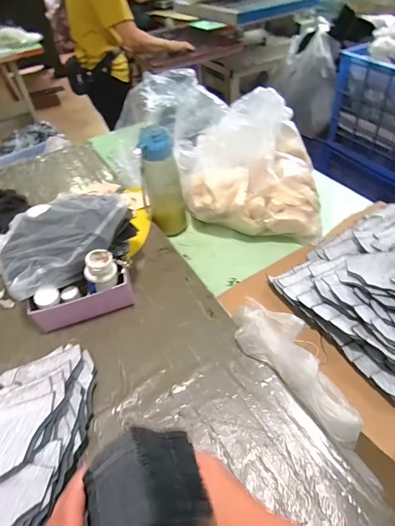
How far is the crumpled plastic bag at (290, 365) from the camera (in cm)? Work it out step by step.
Endpoints: (238, 308), (361, 429)
Real size: about 24.6 cm
Size in the image = sqrt((361 - 238)^2 + (429 - 308)^2) = 173 px
Focal length: about 340 px
Distance from the camera = focal length * real size / size in the image = 340 * 24.6 / 173 = 48.3 cm
